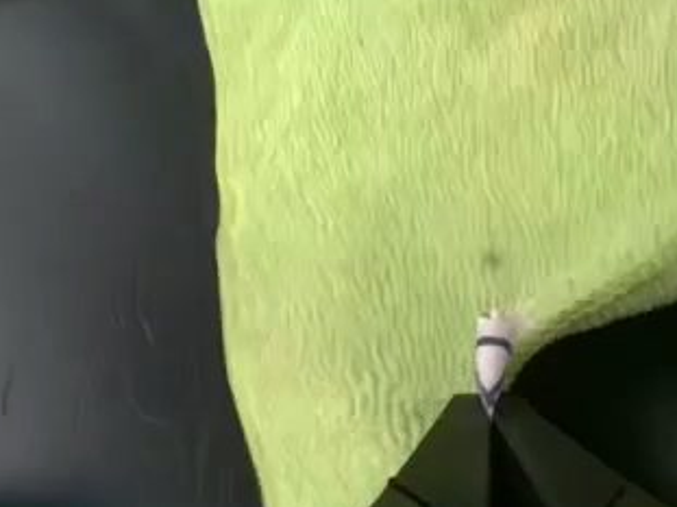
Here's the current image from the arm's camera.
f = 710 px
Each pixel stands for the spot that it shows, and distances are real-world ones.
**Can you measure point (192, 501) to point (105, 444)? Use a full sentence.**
The segment joining point (192, 501) and point (105, 444) has a length of 4.1 cm.

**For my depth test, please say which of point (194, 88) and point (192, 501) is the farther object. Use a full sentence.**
Of the pair point (194, 88) and point (192, 501), the one farther out is point (194, 88).

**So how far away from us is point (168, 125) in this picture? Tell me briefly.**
From the lens, point (168, 125) is about 25.3 cm away.

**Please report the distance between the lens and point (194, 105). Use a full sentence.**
From the viewpoint of this photo, point (194, 105) is 24.8 cm away.

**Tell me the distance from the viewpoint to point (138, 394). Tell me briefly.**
Point (138, 394) is at a depth of 21.5 cm.

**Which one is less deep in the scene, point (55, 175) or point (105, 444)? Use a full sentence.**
Of point (55, 175) and point (105, 444), the camera is closer to point (105, 444).

